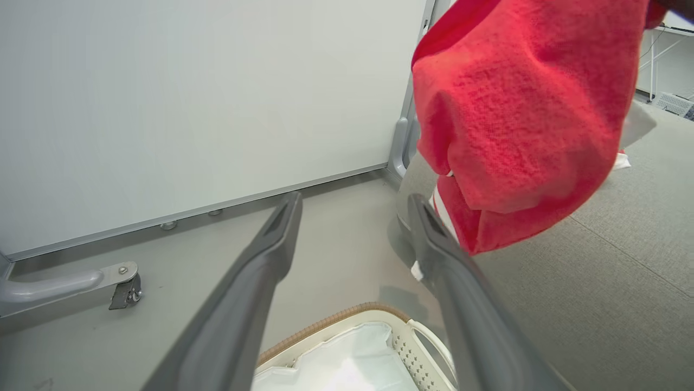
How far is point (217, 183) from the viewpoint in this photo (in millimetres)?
608

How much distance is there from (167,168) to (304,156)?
30.9cm

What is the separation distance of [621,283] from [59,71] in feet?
2.707

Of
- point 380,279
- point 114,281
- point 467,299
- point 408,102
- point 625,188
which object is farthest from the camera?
point 408,102

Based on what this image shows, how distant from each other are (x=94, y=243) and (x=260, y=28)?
626 mm

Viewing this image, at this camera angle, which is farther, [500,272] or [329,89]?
[329,89]

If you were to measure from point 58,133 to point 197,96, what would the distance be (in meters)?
0.225

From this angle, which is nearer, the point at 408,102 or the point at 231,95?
the point at 231,95

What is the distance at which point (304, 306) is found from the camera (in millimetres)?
543

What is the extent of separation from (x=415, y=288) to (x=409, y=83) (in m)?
0.543

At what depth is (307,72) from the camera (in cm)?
57.0

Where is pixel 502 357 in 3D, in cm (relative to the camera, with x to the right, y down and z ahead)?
(3.2, 3.5, 5.2)

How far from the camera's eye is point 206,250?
2.038ft

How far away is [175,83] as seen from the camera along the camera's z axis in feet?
1.490

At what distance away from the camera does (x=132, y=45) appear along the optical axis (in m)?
0.393

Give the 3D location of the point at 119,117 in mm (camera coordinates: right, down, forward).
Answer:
(-394, -119, 436)

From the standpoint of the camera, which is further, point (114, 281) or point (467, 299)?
point (114, 281)

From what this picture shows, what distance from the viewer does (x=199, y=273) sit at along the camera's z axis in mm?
572

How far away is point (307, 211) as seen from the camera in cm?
76.6

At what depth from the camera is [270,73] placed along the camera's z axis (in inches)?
20.88

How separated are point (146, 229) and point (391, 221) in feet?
2.125

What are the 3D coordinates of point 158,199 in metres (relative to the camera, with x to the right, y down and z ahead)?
(-0.408, 0.027, 0.555)

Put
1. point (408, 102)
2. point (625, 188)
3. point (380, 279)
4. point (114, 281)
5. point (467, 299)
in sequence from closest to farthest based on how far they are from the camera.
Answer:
point (467, 299) → point (625, 188) → point (114, 281) → point (380, 279) → point (408, 102)
